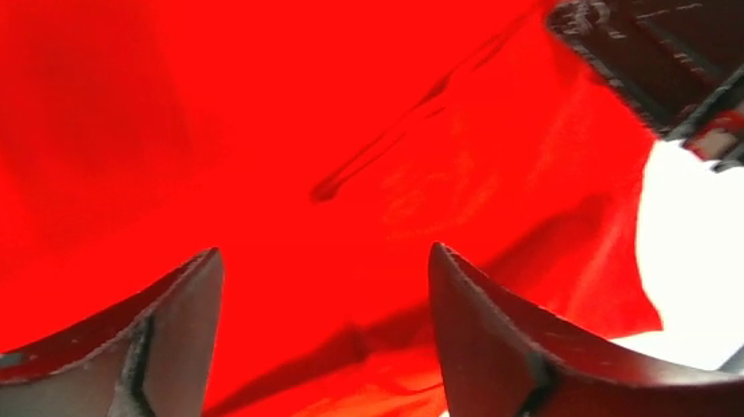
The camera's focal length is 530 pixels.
(1) how far is the red cloth located at (143, 59) off the gripper centerline, left or right? A rough figure will do. Use a full sentence.
Solution: The side offset from the fingertips to the red cloth located at (143, 59) works out to 0.05 m to the left.
(2) How far must the end effector move forward until its tips are level with the red cloth located at (143, 59)? A rough figure will do. Use a full sentence.
Solution: For the fingertips to be even with the red cloth located at (143, 59), the arm must advance 0.05 m.
